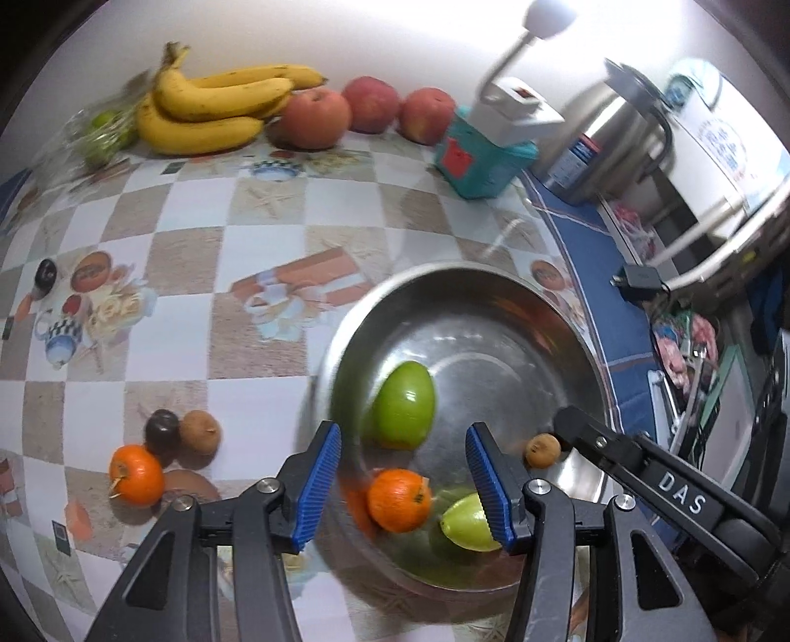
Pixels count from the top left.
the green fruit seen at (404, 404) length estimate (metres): 0.052
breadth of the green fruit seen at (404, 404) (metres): 0.034
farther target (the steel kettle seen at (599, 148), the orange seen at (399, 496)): steel kettle
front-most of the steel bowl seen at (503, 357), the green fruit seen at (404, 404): green fruit
